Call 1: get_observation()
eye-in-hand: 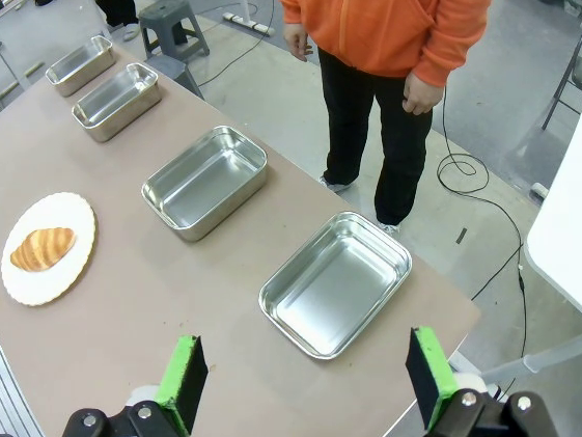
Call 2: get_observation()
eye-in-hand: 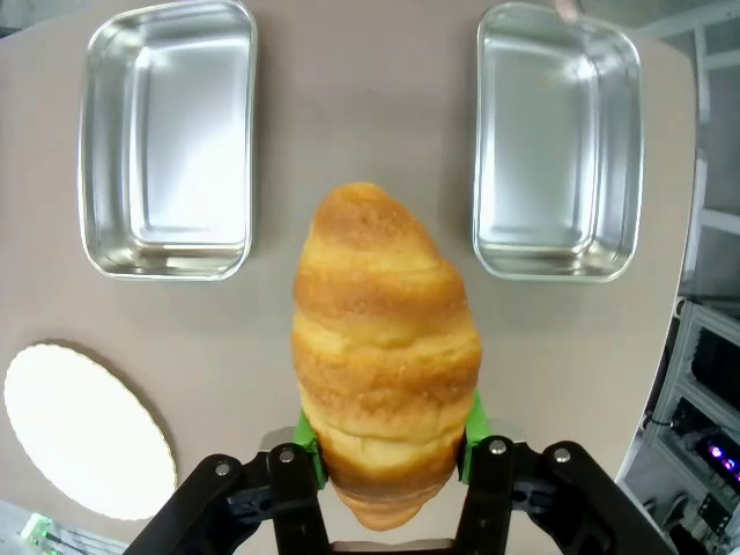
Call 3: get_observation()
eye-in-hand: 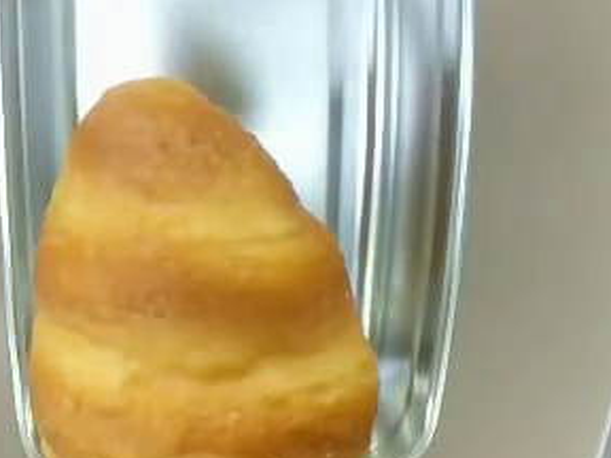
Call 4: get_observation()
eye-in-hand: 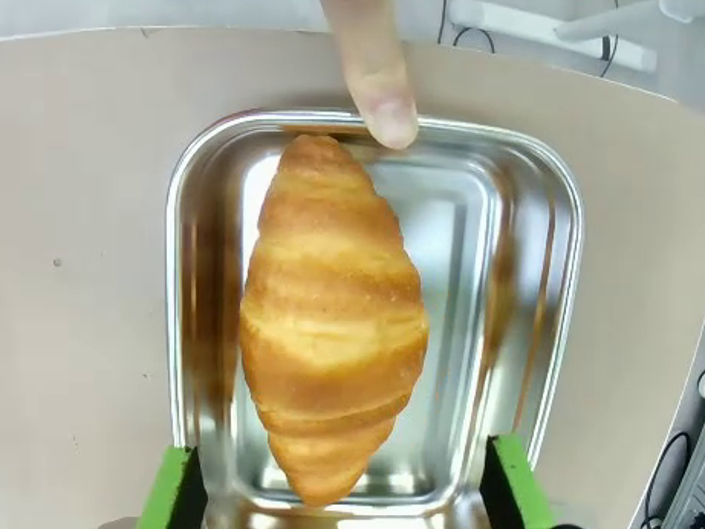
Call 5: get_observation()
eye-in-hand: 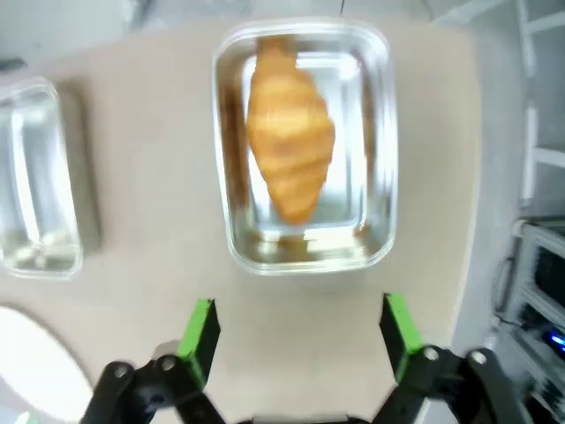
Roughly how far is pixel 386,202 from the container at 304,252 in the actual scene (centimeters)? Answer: 8.0 cm.
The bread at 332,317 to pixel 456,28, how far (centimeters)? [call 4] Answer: 100.9 cm.
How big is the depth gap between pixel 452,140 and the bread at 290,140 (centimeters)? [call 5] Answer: 4.4 cm.
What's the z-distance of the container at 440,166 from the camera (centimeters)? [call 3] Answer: 21.8 cm.
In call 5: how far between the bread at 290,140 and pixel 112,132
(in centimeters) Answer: 17.4 cm.
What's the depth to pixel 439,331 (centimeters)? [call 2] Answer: 10.5 cm.
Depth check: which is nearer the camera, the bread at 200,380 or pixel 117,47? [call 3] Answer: The bread at 200,380.
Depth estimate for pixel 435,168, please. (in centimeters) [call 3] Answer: 22.2 cm.
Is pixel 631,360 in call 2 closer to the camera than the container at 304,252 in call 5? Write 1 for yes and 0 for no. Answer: 0
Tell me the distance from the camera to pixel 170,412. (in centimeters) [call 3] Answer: 9.9 cm.
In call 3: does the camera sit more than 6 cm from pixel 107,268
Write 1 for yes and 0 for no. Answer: 1
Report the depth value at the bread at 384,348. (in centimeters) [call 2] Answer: 10.1 cm.
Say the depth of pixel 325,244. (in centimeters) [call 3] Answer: 11.1 cm.
